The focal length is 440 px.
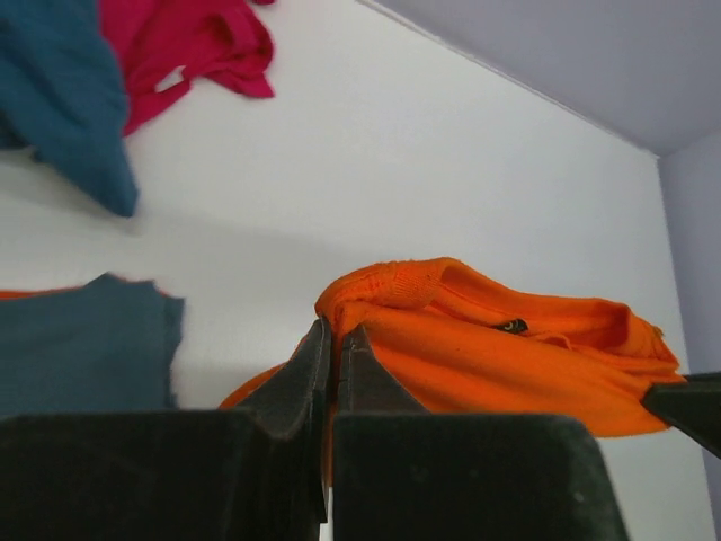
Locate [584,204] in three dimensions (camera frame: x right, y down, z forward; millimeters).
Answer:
(356, -115, 707)

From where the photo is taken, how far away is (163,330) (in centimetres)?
33.3

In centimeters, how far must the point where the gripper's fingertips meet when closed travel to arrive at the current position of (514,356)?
8.4

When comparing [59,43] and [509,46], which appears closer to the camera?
[59,43]

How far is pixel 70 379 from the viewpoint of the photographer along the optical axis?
0.301 metres

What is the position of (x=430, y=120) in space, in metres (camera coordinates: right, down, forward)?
(0.090, -0.207, 0.585)

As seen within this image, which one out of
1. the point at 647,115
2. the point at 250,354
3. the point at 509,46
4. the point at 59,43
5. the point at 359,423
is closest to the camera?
the point at 359,423

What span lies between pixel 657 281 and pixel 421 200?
499 mm

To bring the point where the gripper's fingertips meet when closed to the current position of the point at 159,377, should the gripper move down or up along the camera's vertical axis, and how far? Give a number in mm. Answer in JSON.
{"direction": "down", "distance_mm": 56}

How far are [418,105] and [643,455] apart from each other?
1.943 feet

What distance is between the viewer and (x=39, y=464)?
0.032 m

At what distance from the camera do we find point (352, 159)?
20.03 inches

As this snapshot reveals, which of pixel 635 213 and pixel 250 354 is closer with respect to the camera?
pixel 250 354

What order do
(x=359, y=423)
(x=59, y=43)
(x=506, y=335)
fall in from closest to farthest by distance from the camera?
(x=359, y=423)
(x=506, y=335)
(x=59, y=43)

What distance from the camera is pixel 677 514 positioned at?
0.639m

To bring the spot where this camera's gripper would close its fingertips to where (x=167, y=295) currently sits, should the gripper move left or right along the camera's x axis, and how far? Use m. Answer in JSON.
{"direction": "left", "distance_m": 0.155}

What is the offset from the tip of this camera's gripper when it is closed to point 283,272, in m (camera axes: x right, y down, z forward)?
(-0.073, -0.022, 0.288)

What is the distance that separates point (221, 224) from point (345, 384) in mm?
360

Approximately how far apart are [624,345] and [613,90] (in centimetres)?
64.5

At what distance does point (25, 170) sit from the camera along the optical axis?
0.353 m

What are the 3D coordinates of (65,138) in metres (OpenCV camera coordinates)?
(-0.202, -0.094, 0.297)

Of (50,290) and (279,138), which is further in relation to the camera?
(279,138)

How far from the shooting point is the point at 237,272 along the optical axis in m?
0.415

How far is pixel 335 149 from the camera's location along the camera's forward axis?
0.501 m

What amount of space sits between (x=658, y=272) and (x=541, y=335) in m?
0.694

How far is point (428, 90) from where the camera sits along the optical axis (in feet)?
1.954

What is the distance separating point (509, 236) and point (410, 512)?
24.07 inches
